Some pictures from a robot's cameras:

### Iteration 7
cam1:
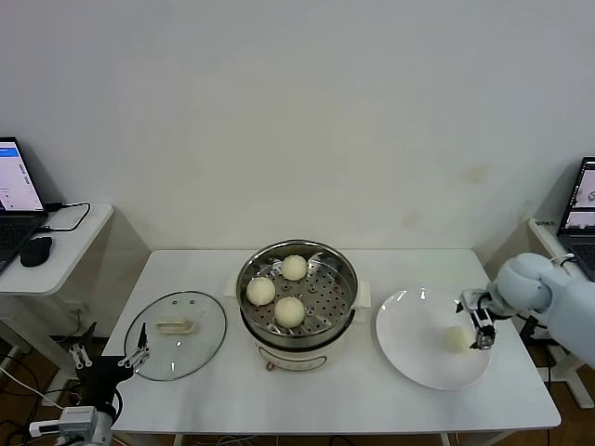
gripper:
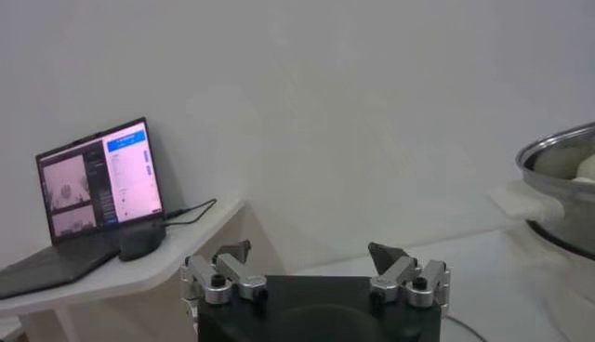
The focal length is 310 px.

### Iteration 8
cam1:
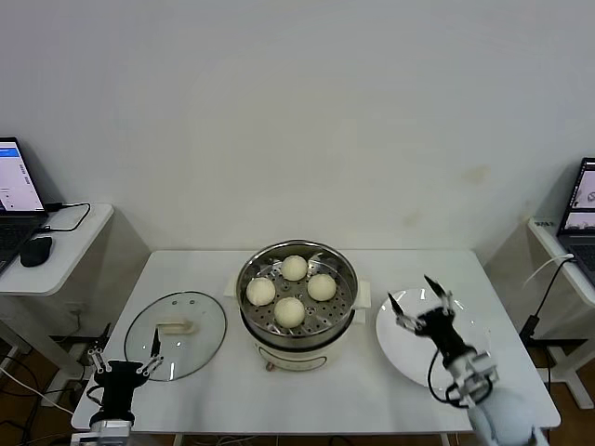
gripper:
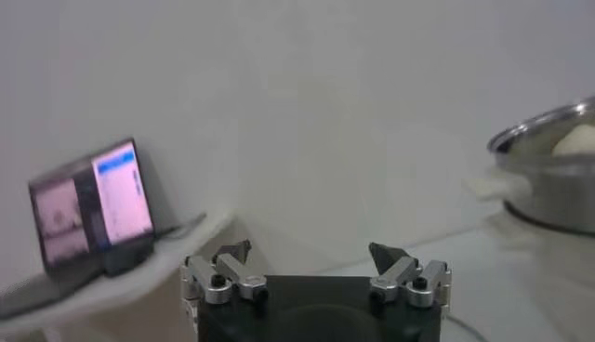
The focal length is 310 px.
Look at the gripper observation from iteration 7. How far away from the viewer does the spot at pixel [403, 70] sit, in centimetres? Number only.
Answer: 60.0
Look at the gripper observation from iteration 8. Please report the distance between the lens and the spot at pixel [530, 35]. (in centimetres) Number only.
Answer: 55.4
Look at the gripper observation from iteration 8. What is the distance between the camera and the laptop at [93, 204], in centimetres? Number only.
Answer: 75.7
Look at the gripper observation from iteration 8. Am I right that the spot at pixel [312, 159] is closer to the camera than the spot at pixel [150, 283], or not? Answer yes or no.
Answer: no
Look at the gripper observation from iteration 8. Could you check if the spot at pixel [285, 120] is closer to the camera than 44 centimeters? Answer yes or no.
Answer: no
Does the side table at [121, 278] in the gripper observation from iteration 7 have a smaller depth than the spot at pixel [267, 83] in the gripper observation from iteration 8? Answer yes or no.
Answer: yes
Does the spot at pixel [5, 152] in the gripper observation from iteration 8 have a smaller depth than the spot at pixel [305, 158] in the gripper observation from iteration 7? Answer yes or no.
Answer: no
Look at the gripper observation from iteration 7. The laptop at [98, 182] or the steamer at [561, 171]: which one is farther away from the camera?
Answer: laptop
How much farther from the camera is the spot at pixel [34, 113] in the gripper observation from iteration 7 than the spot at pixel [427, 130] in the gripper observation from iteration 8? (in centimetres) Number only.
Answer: 18.4
